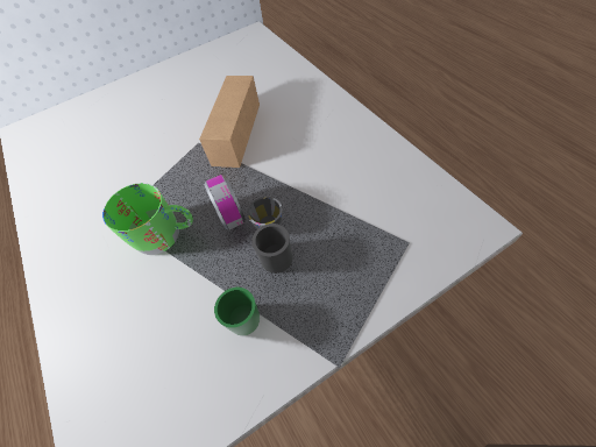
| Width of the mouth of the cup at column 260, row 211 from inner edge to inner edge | 0.05 m |
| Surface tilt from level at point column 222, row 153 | 90° |
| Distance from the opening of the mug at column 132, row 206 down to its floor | 0.08 m |
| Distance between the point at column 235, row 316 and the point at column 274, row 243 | 0.12 m |
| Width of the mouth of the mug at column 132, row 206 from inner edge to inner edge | 0.09 m |
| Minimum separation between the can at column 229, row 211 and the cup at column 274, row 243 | 0.04 m |
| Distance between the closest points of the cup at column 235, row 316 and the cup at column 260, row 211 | 0.11 m |
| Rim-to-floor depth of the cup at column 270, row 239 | 0.05 m |
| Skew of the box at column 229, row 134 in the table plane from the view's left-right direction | 81° |
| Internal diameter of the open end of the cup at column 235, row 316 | 0.05 m |
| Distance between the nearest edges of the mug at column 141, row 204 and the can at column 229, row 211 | 0.04 m |
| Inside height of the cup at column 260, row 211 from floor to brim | 0.04 m |
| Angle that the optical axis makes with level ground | 57° |
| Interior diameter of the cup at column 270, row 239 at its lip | 0.04 m |
